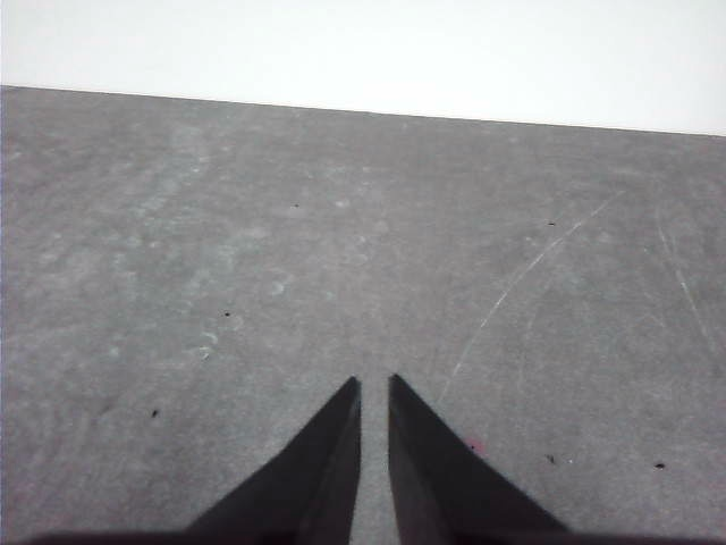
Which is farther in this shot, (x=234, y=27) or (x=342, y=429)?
(x=234, y=27)

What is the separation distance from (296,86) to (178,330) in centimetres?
45.1

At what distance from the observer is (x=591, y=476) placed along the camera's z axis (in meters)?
0.244

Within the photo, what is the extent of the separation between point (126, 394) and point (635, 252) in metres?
0.385

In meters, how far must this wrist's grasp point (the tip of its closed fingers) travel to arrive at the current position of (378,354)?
0.184

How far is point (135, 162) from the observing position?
0.519 metres

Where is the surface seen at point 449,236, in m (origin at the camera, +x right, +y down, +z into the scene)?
(0.065, -0.029, 0.428)

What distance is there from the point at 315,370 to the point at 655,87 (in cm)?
57.7

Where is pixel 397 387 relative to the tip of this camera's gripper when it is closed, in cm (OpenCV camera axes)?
(0.5, -0.4, -0.9)

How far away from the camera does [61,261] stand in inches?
14.43

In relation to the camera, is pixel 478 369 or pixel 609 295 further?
pixel 609 295

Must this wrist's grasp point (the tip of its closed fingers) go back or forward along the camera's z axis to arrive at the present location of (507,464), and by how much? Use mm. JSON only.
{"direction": "forward", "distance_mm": 124}

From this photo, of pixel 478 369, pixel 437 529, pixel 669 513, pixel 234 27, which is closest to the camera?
pixel 437 529

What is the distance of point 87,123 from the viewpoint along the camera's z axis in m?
0.608

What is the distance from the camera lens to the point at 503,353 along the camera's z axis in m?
0.312

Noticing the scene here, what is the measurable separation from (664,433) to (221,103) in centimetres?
63.8

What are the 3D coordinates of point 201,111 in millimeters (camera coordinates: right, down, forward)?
(-221, -206, 665)

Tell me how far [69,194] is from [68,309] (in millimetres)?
176

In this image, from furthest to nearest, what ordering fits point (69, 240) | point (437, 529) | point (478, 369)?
1. point (69, 240)
2. point (478, 369)
3. point (437, 529)

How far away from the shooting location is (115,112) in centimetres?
64.2

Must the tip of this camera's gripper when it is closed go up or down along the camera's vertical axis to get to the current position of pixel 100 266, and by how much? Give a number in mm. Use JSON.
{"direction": "up", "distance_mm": 33}

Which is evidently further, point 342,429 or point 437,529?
point 342,429

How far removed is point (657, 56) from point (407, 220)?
402 millimetres

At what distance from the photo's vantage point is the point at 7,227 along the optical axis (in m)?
0.400

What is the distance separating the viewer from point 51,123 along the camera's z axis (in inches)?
23.67

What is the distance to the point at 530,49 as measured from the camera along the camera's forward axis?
24.26 inches

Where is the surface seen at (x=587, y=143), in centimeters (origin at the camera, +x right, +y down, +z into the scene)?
(26.5, -15.7, 63.3)
